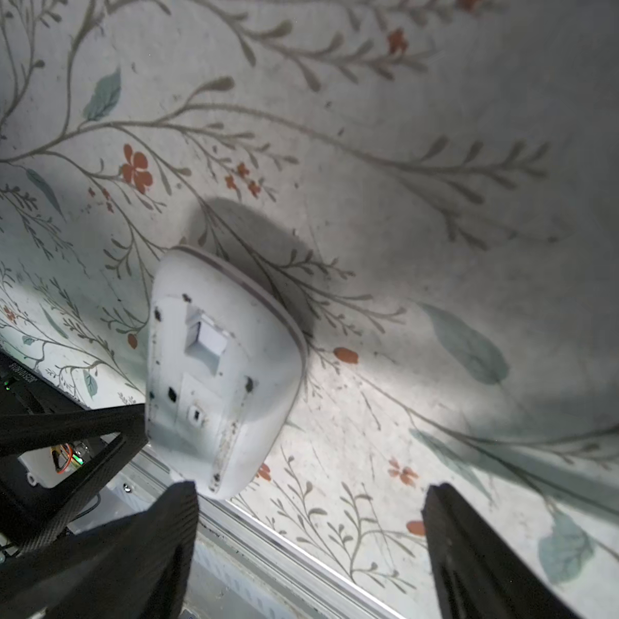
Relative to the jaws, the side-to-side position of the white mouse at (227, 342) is 0.026m to the left.
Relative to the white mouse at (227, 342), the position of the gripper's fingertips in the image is lower.
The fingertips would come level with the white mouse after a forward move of 0.022m.
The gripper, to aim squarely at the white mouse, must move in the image up.
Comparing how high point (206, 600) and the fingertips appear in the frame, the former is lower.
